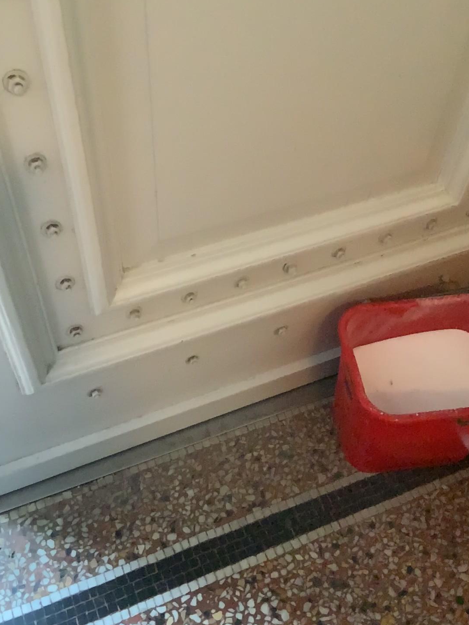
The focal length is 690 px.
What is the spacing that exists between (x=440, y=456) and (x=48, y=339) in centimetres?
73

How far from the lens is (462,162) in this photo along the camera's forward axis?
108cm

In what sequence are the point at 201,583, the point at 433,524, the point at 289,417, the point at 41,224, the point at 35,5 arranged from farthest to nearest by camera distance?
1. the point at 289,417
2. the point at 433,524
3. the point at 201,583
4. the point at 41,224
5. the point at 35,5

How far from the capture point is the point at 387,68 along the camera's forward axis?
886 mm

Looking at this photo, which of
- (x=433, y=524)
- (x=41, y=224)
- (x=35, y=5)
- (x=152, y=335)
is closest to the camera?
(x=35, y=5)

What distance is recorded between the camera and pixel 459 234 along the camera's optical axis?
1.24m

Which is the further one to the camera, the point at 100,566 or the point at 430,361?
the point at 430,361

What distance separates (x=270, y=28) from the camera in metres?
0.77

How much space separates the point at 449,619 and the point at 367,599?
137mm

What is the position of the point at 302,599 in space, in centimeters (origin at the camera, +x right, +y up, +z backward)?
(11, -48, -118)

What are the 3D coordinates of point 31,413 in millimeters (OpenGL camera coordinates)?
(-332, -166, -1138)

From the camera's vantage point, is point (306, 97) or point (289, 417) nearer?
point (306, 97)

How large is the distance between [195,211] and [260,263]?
17cm

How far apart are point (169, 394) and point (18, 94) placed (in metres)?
0.68

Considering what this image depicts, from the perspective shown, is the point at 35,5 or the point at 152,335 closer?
the point at 35,5

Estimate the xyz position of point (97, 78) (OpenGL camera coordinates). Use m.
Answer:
(-0.15, 0.25, -0.74)

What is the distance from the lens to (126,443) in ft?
4.29

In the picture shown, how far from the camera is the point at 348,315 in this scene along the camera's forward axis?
48.8 inches

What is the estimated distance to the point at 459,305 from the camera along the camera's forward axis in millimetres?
1278

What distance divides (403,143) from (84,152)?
1.61 ft

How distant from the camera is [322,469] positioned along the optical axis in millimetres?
1322

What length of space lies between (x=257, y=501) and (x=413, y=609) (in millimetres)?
317

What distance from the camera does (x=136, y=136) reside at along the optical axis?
2.68 ft
